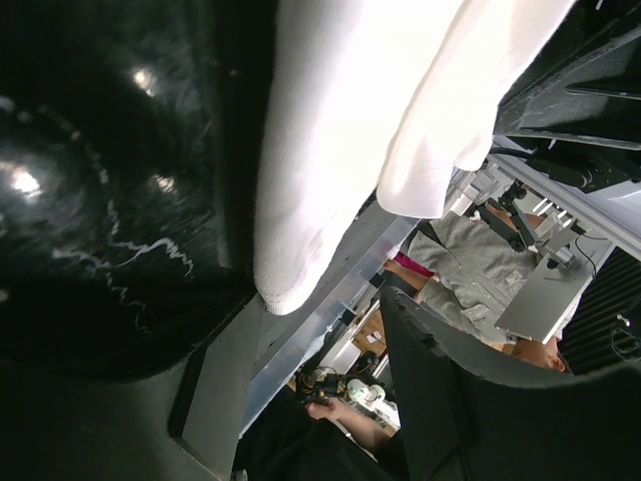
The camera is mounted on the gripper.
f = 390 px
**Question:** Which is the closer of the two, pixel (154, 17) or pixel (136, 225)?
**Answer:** pixel (154, 17)

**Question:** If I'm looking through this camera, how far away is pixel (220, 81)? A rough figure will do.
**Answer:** 6 cm

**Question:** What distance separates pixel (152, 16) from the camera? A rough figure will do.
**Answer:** 5 cm

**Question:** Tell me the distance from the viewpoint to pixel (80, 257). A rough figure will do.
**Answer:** 6 cm

